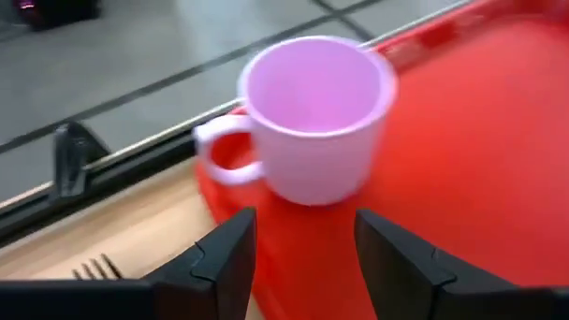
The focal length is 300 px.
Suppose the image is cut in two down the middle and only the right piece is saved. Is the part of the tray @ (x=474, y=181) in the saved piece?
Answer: yes
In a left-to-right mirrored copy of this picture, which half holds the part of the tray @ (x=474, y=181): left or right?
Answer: left
